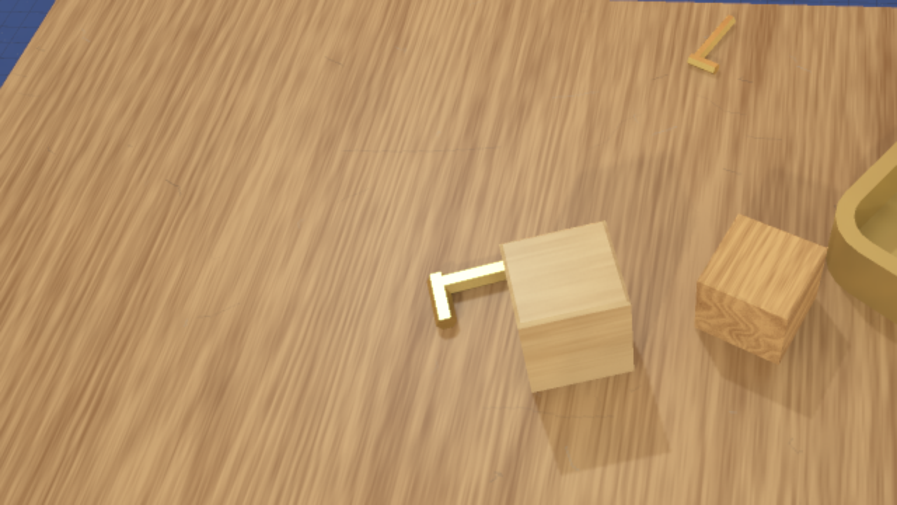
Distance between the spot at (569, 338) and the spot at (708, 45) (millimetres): 193
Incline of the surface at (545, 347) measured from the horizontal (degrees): 90
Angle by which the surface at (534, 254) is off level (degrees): 0
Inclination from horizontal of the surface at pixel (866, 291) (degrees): 90
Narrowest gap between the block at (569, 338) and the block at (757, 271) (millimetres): 28
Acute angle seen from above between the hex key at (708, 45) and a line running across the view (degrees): 50
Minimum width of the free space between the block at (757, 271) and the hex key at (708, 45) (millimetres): 107
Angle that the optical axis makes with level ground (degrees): 54
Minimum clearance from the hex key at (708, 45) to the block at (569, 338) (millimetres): 130
